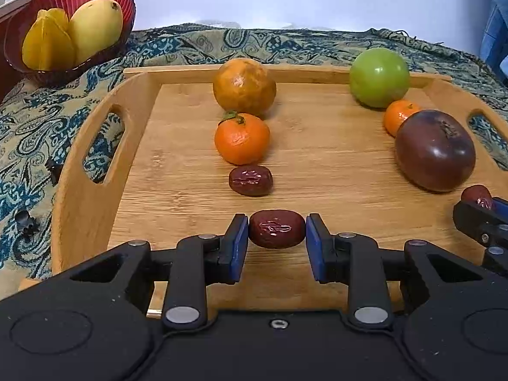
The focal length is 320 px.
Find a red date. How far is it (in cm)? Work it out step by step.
Location: (250, 181)
Opposite edges: (228, 180), (273, 180)
Span in the image = 273 - 228 = 45 px
True span ≈ 2.9 cm
Depth = focal length * true span / span in the image = 320 * 2.9 / 45 = 20.6 cm
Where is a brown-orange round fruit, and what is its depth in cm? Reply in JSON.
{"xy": [244, 86], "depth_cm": 25.1}
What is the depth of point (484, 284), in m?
0.062
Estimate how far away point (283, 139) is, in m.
0.263
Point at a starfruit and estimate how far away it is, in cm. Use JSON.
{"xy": [48, 40], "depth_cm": 30.6}
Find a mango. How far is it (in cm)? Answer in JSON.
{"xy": [96, 28], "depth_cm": 34.8}
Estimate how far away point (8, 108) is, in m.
0.319
